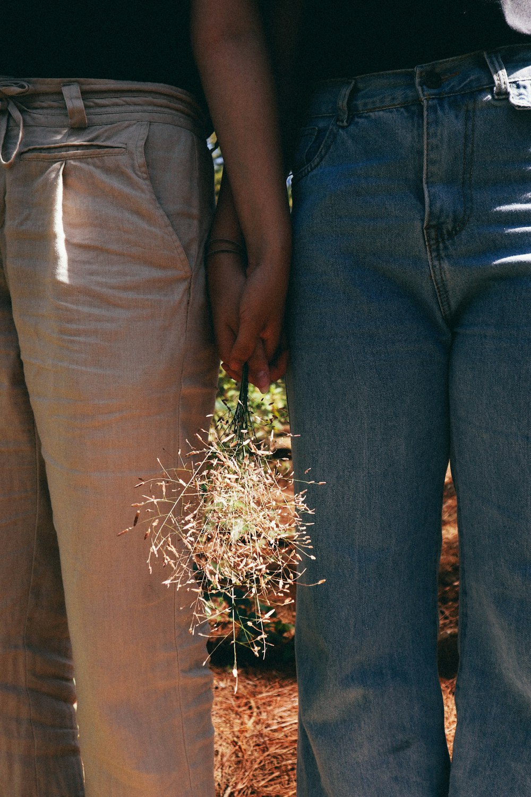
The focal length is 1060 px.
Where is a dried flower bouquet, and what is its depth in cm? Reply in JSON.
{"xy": [229, 527], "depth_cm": 120.1}
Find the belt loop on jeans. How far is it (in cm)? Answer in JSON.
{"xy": [497, 75], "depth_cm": 115.7}
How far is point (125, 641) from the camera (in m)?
1.248
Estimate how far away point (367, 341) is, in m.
1.252
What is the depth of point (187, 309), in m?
1.273
